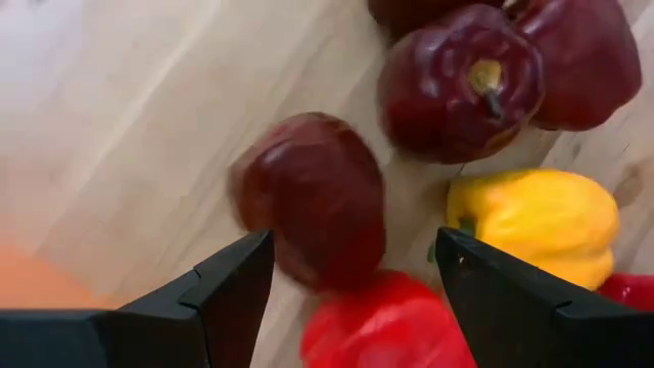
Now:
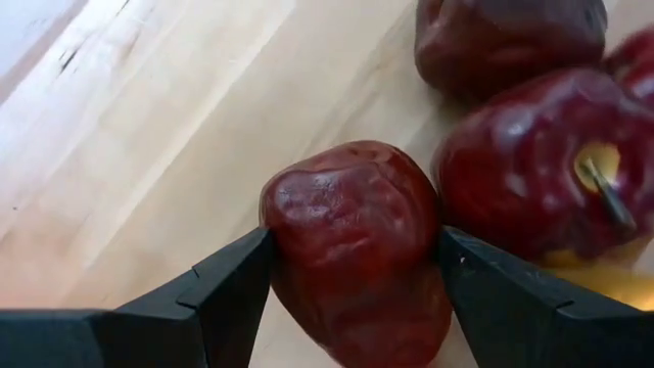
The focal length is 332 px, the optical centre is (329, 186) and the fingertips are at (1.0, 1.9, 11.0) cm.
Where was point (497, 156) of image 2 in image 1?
[417, 67]
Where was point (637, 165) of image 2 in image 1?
[513, 76]
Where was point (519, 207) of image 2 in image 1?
[431, 105]
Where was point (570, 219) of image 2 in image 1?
[466, 115]
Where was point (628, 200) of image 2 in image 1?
[505, 100]
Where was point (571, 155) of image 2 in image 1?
[468, 66]
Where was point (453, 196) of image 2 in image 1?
[388, 103]
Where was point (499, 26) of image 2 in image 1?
out of view
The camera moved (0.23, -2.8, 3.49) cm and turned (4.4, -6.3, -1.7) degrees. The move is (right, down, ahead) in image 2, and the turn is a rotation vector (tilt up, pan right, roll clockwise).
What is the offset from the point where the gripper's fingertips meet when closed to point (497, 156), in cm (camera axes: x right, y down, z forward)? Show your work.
Match in image 1: (417, 67)
Lens distortion: small
Without the rotation = (417, 67) rotated by (-4.4, 6.3, 1.7) degrees = (458, 95)
Shift in y = 95 − 156 = -61 px
Pixels from centre = 95 − 186 = -91 px
Depth = (focal length × move down − pixels from centre × move ahead) ÷ shift = (332 × (-2.8) − (-91) × 3.49) ÷ (-61) = (-929.6 − (-317.59)) ÷ (-61) = -612.01 ÷ (-61) = 10.0 cm
Right of the camera = (x − centre x) × depth ÷ focal length = (497 − 329) × 10.0 ÷ 332 = 5.1 cm
Down from the camera = (y − centre y) × depth ÷ focal length = (156 − 186) × 10.0 ÷ 332 = -0.9 cm
Offset = (right, down, depth) − fingertips = (5.1, -0.9, 10.0) − (1.0, 1.9, 11.0) = (4.1, -2.8, -1.0) cm
If I closed now, would that point be between the fingertips? no
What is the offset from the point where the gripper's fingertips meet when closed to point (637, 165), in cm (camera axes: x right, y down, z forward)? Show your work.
Match in image 1: (513, 76)
Lens distortion: small
Without the rotation = (513, 76) rotated by (-4.4, 6.3, 1.7) degrees = (562, 103)
Shift in x = 562 − 637 = -75 px
Pixels from centre = 562 − 329 = 233 px
Depth = (focal length × move right − pixels from centre × move ahead) ÷ shift = (332 × 0.23 − 233 × 3.49) ÷ (-75) = (76.36 − 813.17) ÷ (-75) = -736.81 ÷ (-75) = 9.8 cm
Right of the camera = (x − centre x) × depth ÷ focal length = (637 − 329) × 9.8 ÷ 332 = 9.1 cm
Down from the camera = (y − centre y) × depth ÷ focal length = (165 − 186) × 9.8 ÷ 332 = -0.6 cm
Offset = (right, down, depth) − fingertips = (9.1, -0.6, 9.8) − (1.0, 1.9, 11.0) = (8.1, -2.5, -1.2) cm
If I closed now, would that point be between the fingertips? no
